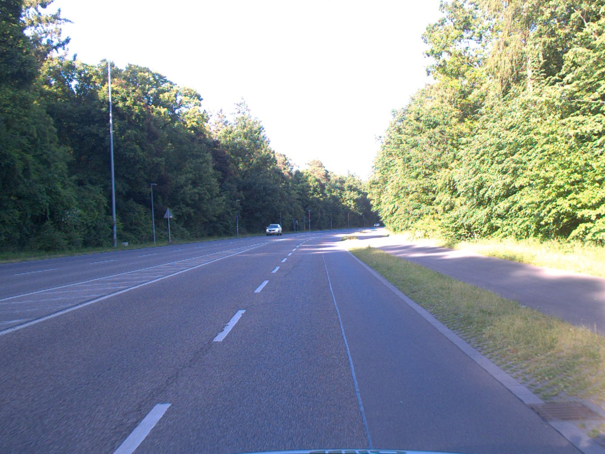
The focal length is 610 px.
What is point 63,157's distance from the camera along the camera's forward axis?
142ft

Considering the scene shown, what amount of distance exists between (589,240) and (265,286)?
11878 millimetres

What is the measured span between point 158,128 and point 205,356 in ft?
203

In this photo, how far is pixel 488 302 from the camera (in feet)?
38.1

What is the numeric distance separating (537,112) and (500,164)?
2963 millimetres

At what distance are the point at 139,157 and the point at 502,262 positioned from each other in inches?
1456

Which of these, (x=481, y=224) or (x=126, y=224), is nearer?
(x=481, y=224)

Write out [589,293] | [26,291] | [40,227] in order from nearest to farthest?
[589,293], [26,291], [40,227]

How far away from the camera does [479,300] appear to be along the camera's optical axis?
1191 centimetres

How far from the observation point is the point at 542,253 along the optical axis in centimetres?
2203

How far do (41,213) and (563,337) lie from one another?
35.0 metres

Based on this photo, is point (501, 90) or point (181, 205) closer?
point (501, 90)

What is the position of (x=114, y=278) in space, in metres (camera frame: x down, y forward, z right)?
(1.48, 18.55, -5.64)

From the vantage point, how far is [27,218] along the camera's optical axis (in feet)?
123

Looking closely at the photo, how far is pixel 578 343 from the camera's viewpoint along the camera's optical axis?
765 centimetres

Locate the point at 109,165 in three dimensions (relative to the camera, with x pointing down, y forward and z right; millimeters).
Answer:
(-5218, 54630, -16998)

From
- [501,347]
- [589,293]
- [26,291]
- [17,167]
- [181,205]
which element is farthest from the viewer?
[181,205]

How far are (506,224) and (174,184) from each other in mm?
43636

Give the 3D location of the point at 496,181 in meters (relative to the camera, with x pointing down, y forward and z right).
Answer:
(-2.03, 27.97, 9.00)

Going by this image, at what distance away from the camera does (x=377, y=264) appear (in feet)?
77.4

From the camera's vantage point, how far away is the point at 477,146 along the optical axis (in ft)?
103

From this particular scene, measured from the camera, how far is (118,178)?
2060 inches

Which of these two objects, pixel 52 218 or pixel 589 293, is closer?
pixel 589 293
